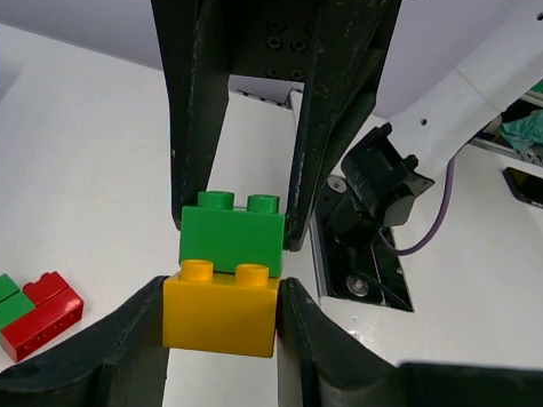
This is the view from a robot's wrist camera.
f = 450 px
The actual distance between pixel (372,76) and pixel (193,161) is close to 79 millimeters.
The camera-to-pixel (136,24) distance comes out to 648 millimeters.
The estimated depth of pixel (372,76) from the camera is 176 millimeters.
